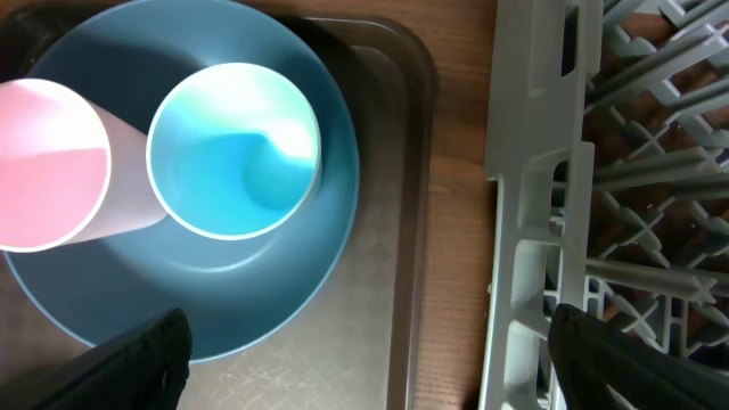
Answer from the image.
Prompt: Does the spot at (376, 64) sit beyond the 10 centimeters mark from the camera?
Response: yes

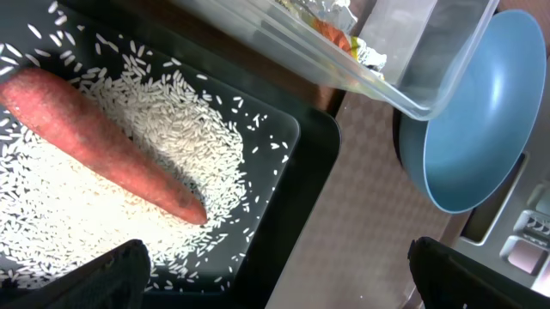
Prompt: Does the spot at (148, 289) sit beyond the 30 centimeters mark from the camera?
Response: no

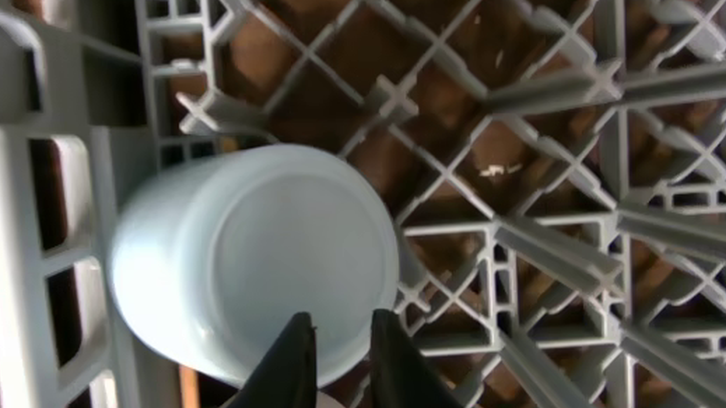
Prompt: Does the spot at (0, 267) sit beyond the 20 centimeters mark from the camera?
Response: no

